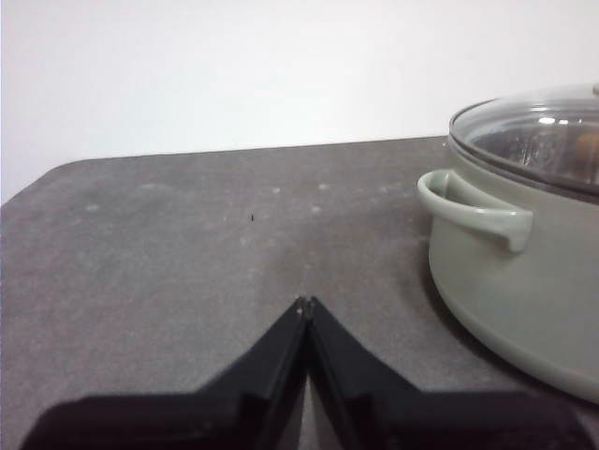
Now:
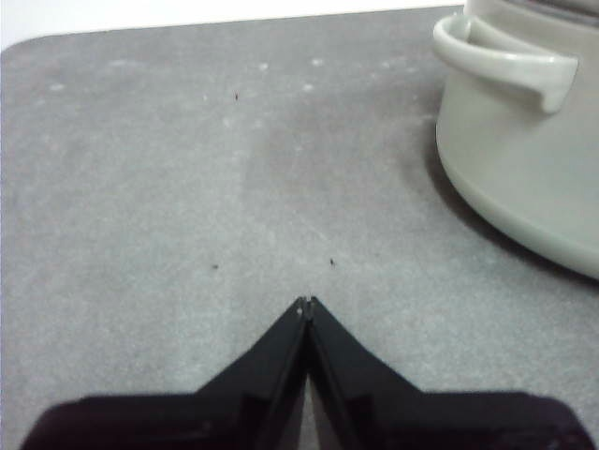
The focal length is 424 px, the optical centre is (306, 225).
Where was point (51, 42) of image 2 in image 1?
[88, 166]
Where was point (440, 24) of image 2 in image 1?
[422, 178]
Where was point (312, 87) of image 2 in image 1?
[319, 209]
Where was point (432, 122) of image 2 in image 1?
[426, 244]
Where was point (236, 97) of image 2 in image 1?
[252, 218]
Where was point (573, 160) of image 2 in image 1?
[542, 292]
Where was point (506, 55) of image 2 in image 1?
[476, 209]
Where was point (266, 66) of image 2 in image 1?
[278, 190]
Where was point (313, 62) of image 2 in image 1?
[320, 186]
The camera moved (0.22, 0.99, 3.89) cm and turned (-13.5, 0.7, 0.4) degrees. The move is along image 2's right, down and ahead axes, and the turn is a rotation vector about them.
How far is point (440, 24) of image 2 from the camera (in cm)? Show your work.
In image 1: (422, 178)
Lens distortion: small
With the camera's turn undone = (422, 178) rotated by (13.5, -0.7, -0.4) degrees = (422, 72)
Parallax in y = 72 - 24 = 48 px
Pixels from centre = 72 - 225 = -153 px
Depth = (focal length * move down - pixels from centre * move ahead) / parallax = (424 * 0.99 - (-153) * 3.89) / 48 = (419.76 - (-595.17)) / 48 = 1014.93 / 48 = 21.1 cm
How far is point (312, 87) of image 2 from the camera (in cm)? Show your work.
In image 1: (319, 209)
Lens distortion: small
With the camera's turn undone = (319, 209) rotated by (13.5, -0.7, -0.4) degrees = (314, 106)
Parallax in y = 106 - 87 = 19 px
Pixels from centre = 106 - 225 = -119 px
Depth = (focal length * move down - pixels from centre * move ahead) / parallax = (424 * 0.99 - (-119) * 3.89) / 19 = (419.76 - (-462.91)) / 19 = 882.67 / 19 = 46.5 cm
